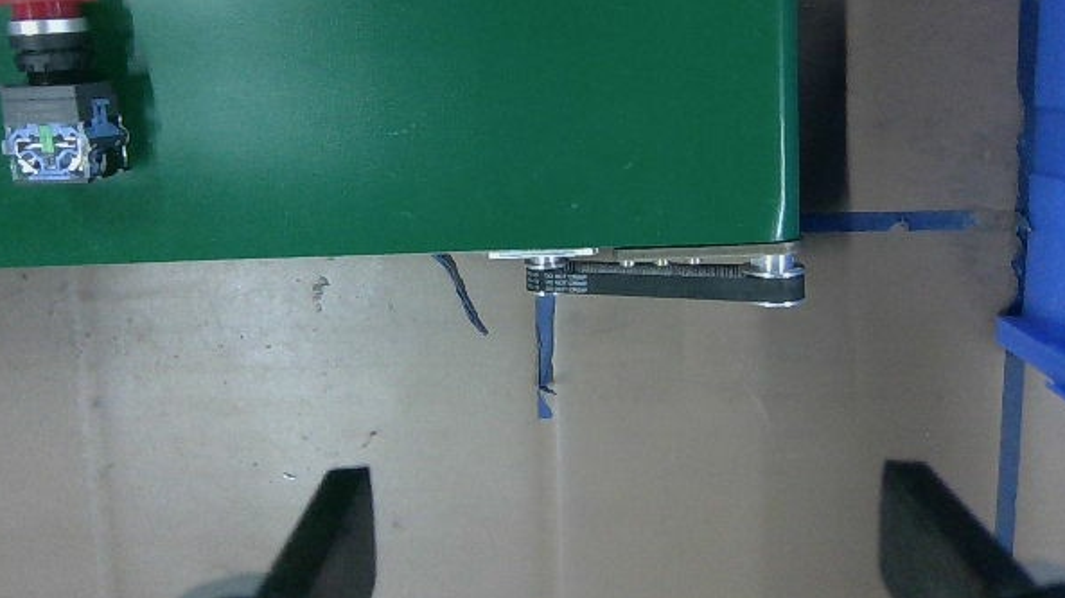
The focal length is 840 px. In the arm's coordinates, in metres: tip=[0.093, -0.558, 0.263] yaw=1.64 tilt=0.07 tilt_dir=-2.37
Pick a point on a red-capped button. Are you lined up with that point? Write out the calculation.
Red-capped button: pixel (27, 4)
Going straight down, the gripper lands at: (610, 285)
Offset right in the image ≈ -0.234 m
Offset up in the image ≈ 0.124 m
Image right, in the arm's axes = (cos(yaw), sin(yaw)) = (cos(1.64), sin(1.64)) = (-0.069, 0.998)
Image up, in the arm's axes = (-sin(yaw), cos(yaw)) = (-0.998, -0.069)
Move = offset right × image right + offset up × image up = -0.234 × (-0.069, 0.998) + 0.124 × (-0.998, -0.069) = (-0.108, -0.242) m
New position = tip + move = (0.093, -0.558) + (-0.108, -0.242) = (-0.015, -0.800) m
Distance to move = √((-0.108)² + (-0.242)²) = 0.265 m
Lined up (within 0.02 m)? 0.265 ≥ 0.02, so no
